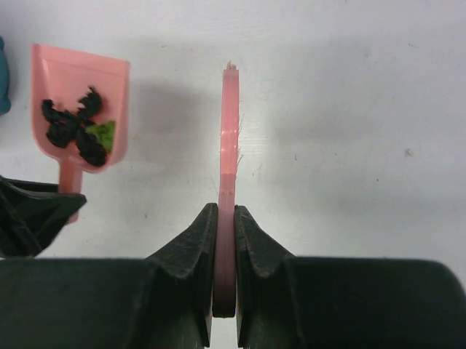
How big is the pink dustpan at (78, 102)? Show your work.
Actual span ≈ 15.9 cm
Endpoints: (77, 191), (80, 51)
Apparent span = √((80 − 77)² + (191 − 51)²) = 140 px
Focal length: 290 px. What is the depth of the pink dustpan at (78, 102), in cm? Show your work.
Distance = focal length × actual span / apparent span = 290 × 15.9 / 140 = 32.9 cm
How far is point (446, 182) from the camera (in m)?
0.363
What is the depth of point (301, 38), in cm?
39.8
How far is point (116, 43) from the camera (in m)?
0.467
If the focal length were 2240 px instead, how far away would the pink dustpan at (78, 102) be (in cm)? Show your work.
Distance = focal length × actual span / apparent span = 2240 × 15.9 / 140 = 254.4 cm
